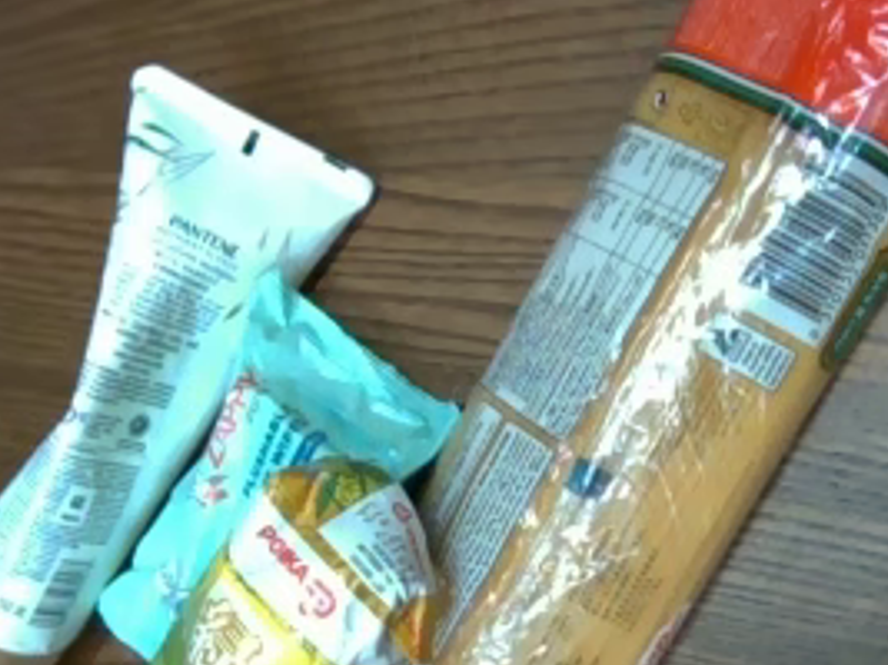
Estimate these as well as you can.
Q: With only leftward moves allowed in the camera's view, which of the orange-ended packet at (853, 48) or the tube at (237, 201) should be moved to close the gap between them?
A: The orange-ended packet
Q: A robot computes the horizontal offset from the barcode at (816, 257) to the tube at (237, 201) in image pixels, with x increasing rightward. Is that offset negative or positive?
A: Negative
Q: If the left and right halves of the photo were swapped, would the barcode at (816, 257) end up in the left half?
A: Yes
